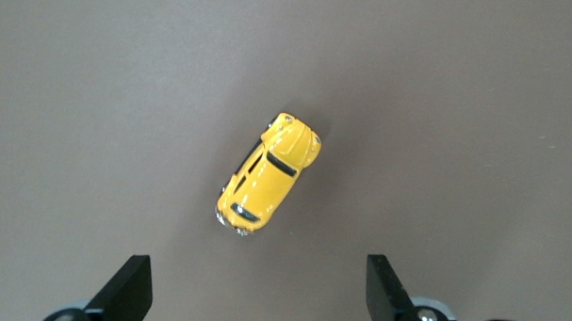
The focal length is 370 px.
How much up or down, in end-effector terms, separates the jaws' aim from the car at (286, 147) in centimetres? 3 cm up in the tool frame.
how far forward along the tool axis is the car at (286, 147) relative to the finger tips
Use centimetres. About 13 cm, forward only.
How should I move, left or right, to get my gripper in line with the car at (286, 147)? Right, no doubt.
